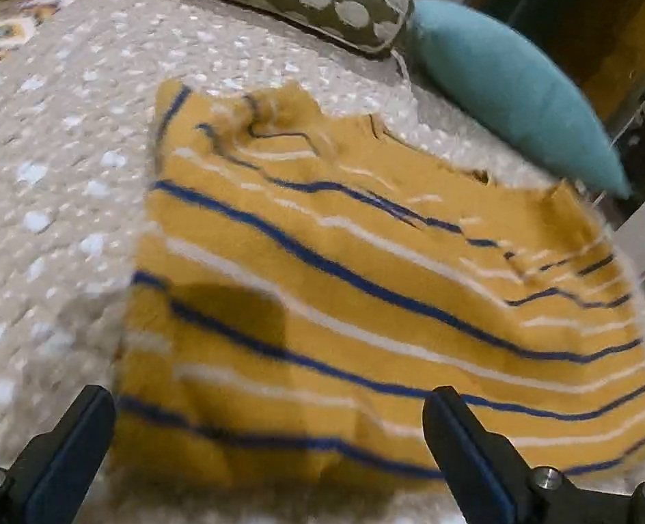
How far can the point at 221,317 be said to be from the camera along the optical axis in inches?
5.44

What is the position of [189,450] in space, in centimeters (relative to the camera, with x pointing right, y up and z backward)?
(-4.2, -6.1, -12.1)

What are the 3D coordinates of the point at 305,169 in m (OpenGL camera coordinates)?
(-0.008, 0.045, -0.204)

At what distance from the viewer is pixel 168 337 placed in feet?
0.415

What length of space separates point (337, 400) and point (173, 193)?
100 mm

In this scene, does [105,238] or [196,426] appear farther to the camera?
[105,238]

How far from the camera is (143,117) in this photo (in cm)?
24.9

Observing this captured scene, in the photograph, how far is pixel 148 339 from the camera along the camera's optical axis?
0.123 meters

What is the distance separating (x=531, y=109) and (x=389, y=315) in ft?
1.653

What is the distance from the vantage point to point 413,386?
17.3 cm

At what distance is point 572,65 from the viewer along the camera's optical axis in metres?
2.791

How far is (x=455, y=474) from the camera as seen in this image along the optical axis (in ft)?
0.294

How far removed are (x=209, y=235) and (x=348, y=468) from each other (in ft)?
0.325

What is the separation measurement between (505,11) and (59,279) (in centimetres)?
385.3

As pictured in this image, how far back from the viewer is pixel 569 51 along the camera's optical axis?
2818mm

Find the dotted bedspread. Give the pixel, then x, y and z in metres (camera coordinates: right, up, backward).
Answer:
[2, 227], at (-0.145, 0.017, -0.151)

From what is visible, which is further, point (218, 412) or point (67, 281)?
point (67, 281)

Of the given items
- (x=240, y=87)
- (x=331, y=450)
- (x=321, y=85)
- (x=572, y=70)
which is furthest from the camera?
(x=572, y=70)
